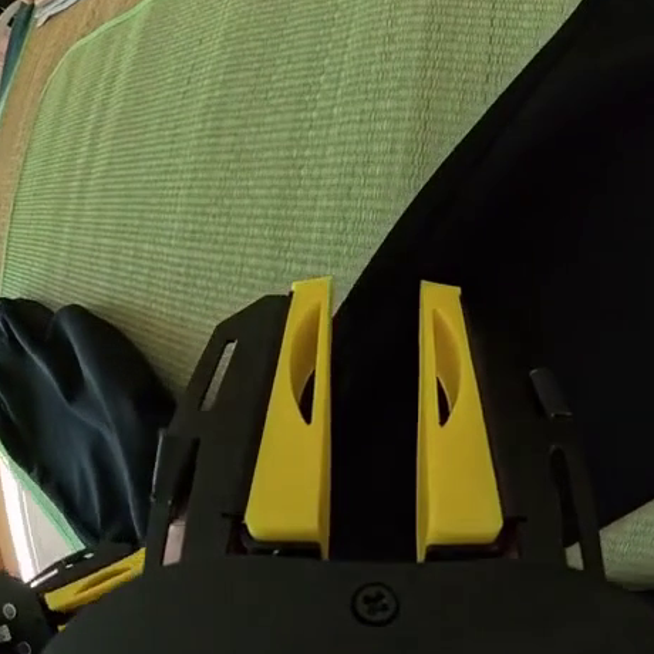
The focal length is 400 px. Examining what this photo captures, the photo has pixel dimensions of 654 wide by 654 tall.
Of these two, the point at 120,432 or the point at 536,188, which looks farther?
the point at 120,432

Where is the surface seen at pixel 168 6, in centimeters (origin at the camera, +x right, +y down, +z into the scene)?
(-20.5, -37.7, 37.0)

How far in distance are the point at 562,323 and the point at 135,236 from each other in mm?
387

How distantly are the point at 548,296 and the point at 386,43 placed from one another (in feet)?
0.696

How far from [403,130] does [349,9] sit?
0.127 m

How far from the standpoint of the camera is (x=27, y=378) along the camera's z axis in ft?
1.550

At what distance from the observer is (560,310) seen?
0.637ft

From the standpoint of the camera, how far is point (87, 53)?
1.553 feet

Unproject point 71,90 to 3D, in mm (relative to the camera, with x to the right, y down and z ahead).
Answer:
(-410, -353, 490)

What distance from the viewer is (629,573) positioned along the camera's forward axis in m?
0.175

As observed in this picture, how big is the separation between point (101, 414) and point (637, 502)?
0.423 metres

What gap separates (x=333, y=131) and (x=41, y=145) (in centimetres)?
57.3

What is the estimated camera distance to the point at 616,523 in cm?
18.4

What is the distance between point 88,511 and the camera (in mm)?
409

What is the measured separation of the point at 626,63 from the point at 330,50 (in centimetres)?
21.3

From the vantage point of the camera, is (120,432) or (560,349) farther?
(120,432)

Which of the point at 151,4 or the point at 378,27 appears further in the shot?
the point at 151,4

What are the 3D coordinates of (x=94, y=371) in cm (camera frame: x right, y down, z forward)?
(-21.3, 4.3, 33.6)

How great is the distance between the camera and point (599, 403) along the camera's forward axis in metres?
0.186

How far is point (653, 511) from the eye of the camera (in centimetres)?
17.2

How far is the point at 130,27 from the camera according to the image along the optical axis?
16.14 inches
